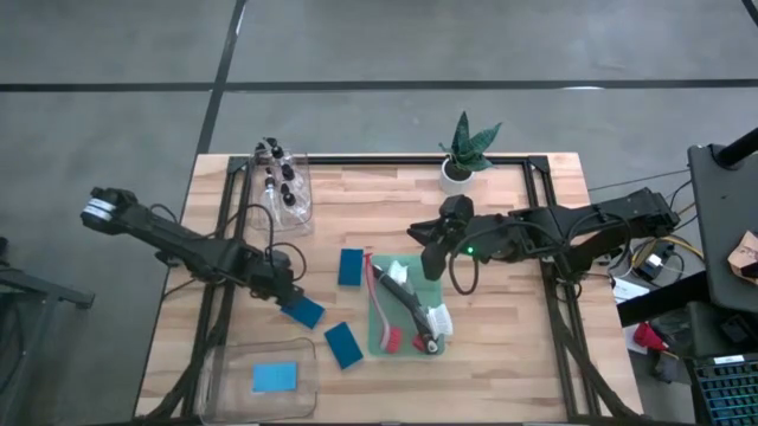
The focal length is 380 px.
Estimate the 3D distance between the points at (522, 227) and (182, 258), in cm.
72.7
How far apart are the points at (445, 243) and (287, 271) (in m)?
0.352
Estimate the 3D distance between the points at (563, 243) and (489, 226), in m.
0.137
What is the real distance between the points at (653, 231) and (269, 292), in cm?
79.0
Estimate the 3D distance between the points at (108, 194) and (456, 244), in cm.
66.8
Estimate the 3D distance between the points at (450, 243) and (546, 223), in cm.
16.1
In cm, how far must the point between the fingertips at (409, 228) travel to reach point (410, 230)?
1.5
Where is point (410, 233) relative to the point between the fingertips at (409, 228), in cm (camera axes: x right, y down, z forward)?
0.1, 0.9, -1.2
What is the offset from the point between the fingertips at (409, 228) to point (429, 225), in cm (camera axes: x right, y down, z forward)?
3.7, -0.8, -1.9
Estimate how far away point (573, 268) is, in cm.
87.5
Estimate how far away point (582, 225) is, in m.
0.606
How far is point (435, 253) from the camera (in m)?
0.627
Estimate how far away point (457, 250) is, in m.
0.669
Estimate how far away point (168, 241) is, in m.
0.720
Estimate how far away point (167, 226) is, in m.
0.723
